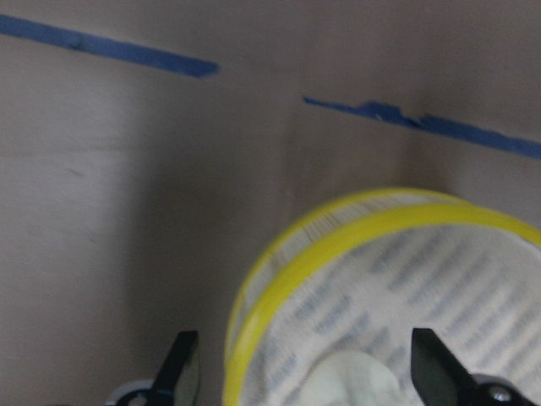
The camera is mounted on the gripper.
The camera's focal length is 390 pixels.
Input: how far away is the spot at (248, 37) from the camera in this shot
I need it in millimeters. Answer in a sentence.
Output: It's roughly 224 mm from the lens.
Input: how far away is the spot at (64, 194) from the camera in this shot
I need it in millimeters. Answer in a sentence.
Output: It's roughly 233 mm from the lens.
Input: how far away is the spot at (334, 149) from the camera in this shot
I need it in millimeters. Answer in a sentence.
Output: It's roughly 241 mm from the lens.
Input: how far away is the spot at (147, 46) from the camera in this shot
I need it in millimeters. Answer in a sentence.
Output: It's roughly 221 mm from the lens.
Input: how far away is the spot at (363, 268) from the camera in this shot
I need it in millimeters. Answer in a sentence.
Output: It's roughly 180 mm from the lens.
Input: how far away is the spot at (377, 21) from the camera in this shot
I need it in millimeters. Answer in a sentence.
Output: It's roughly 229 mm from the lens.
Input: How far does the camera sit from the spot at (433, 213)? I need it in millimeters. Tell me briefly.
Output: 171 mm from the camera.
